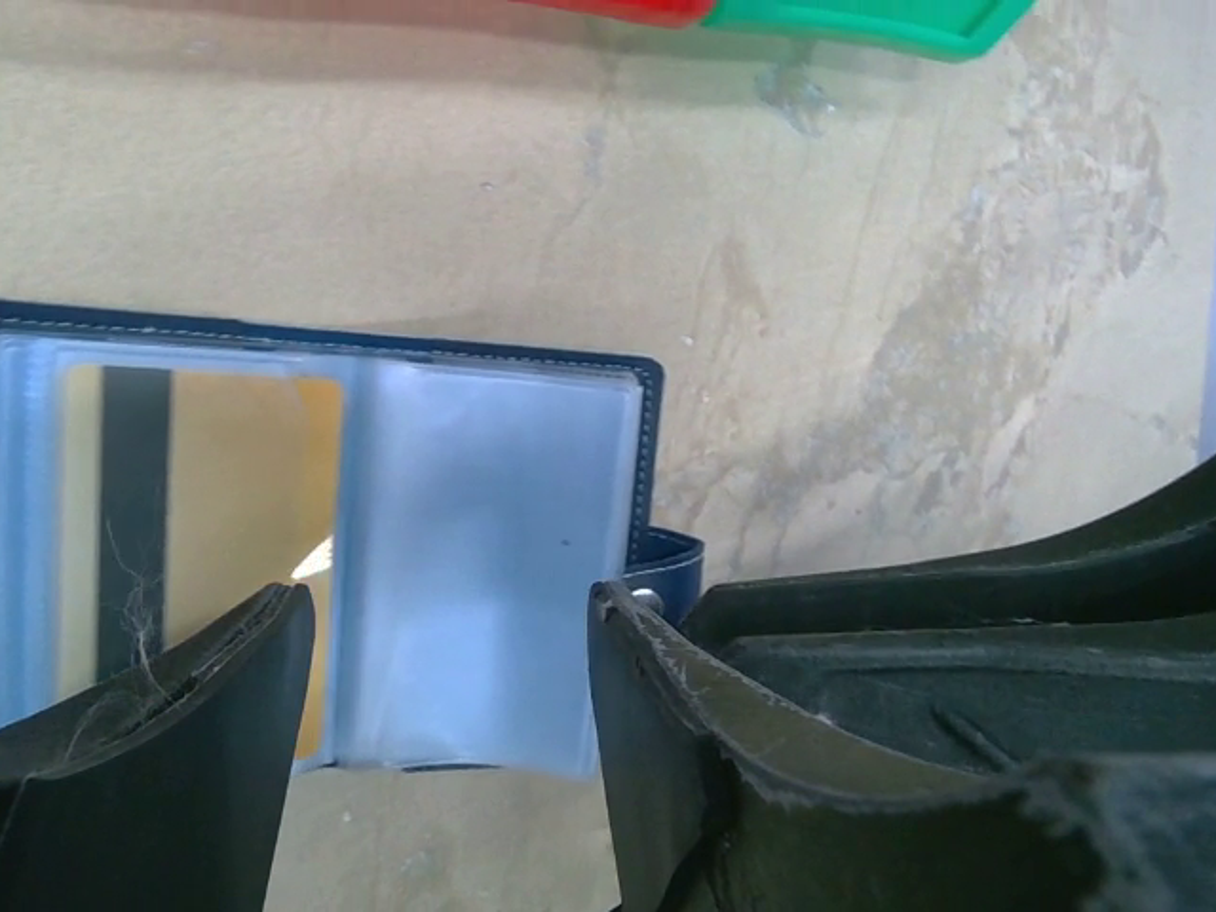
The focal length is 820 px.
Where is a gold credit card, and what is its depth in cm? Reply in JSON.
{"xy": [200, 447], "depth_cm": 16.2}
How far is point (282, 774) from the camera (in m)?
0.125
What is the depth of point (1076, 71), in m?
0.340
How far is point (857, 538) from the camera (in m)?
0.305
